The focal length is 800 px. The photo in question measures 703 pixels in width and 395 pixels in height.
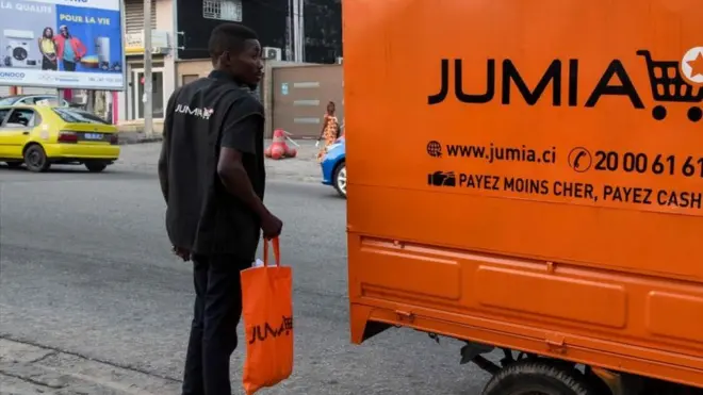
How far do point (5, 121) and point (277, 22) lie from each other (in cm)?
1910

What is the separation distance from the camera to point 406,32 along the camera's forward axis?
3404mm

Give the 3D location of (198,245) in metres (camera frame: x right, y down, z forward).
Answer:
(-0.70, 0.22, 3.69)

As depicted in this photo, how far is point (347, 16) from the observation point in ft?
11.7

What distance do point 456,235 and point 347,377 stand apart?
5.87 feet

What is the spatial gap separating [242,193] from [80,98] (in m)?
35.6

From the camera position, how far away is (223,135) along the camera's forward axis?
3.56 m

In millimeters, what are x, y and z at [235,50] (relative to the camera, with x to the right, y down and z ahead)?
(-537, -683, 3729)

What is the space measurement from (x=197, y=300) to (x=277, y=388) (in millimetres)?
967

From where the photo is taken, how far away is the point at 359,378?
4.79 meters

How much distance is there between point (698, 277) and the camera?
9.30ft

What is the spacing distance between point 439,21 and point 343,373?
2.42 m

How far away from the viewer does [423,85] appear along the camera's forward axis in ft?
11.1

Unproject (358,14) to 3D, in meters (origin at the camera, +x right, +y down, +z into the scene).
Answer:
(0.03, -0.81, 3.53)

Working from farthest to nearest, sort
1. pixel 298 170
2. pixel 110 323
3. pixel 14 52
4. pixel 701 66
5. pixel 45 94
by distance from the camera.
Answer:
pixel 45 94 → pixel 14 52 → pixel 298 170 → pixel 110 323 → pixel 701 66

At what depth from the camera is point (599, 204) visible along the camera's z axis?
119 inches

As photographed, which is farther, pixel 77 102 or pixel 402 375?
pixel 77 102

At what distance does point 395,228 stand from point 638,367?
1139 mm

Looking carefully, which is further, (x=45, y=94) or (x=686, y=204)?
(x=45, y=94)

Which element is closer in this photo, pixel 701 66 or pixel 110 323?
pixel 701 66

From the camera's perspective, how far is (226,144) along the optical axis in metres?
3.53

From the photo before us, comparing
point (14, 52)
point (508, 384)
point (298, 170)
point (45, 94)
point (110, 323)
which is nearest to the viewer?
point (508, 384)

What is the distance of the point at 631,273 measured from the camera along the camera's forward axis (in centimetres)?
298
